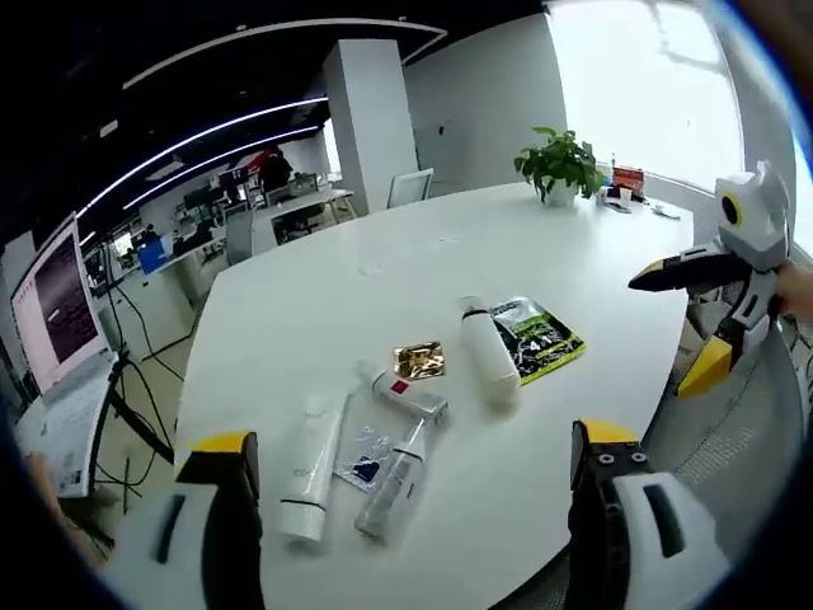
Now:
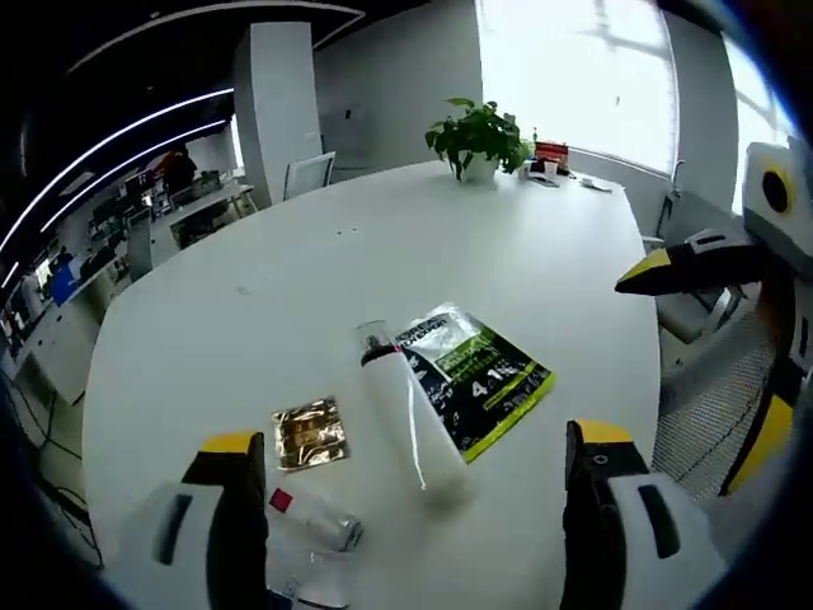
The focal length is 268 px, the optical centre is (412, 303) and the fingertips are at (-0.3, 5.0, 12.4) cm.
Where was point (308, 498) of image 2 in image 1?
[416, 389]
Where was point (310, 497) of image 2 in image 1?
[417, 389]
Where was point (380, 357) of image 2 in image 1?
[476, 314]
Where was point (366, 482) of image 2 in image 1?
[453, 390]
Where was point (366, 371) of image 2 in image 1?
[465, 323]
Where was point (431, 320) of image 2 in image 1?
[509, 304]
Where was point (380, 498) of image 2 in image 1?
[462, 400]
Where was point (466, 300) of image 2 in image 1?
[536, 294]
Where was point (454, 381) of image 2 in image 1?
[519, 339]
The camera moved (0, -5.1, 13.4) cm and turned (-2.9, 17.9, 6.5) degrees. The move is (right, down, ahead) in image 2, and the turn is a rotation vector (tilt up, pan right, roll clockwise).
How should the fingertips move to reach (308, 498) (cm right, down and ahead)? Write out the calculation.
Same point in image 1: (416, 389)
Lens distortion: too large to triangulate
Depth by eye ≈ 13.2 cm
Right of the camera ≈ -6.9 cm
Down from the camera ≈ 12.8 cm
From the fingertips = (right, down, depth) − fingertips = (-6.9, 12.8, 13.2) − (-0.3, 5.0, 12.4) = (-6.6, 7.8, 0.8) cm
Between the fingers? no
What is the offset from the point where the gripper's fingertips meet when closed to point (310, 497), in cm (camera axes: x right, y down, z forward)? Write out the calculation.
Same point in image 1: (417, 389)
Lens distortion: too large to triangulate
Depth by eye ≈ 13.4 cm
Right of the camera ≈ -6.7 cm
Down from the camera ≈ 12.9 cm
From the fingertips = (right, down, depth) − fingertips = (-6.7, 12.9, 13.4) − (-0.3, 5.0, 12.4) = (-6.4, 7.9, 1.0) cm
Between the fingers? no
